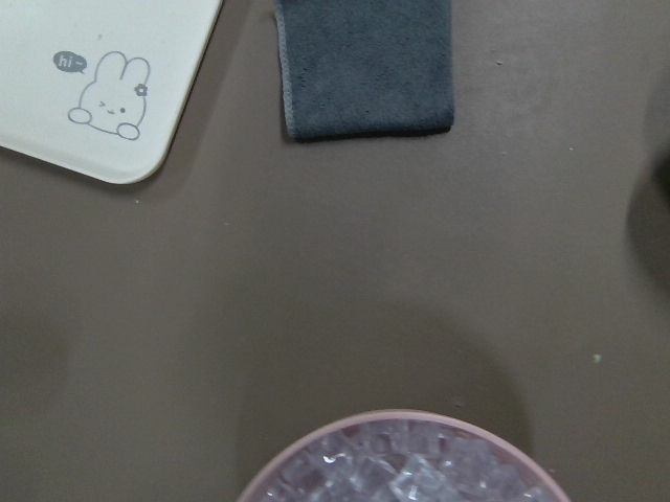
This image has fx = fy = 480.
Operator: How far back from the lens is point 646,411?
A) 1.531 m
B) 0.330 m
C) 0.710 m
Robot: B)
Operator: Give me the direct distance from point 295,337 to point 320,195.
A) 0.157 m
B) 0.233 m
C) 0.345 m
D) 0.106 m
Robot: D)
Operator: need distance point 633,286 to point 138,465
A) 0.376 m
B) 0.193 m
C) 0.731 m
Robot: A)
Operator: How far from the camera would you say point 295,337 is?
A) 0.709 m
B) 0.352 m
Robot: B)
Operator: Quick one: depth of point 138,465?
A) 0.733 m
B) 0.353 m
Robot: B)
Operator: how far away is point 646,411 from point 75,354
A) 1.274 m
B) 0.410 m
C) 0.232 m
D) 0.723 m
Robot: B)
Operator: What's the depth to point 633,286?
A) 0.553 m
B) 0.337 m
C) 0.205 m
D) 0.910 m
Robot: B)
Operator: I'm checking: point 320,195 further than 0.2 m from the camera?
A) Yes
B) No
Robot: A)
